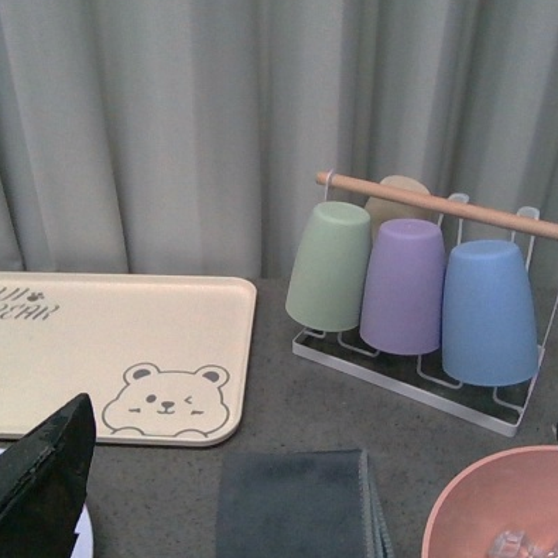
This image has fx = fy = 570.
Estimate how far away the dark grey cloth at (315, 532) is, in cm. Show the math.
Real size ≈ 12.3 cm
Edge pixels: (216, 534), (385, 531)
Size in pixels = √((385 - 216)² + (534 - 531)²) = 169 px
Depth = focal length × real size / size in pixels = 570 × 12.3 / 169 = 41.5 cm
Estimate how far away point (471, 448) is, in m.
0.486
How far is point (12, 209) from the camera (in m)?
0.729
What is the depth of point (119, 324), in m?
0.646
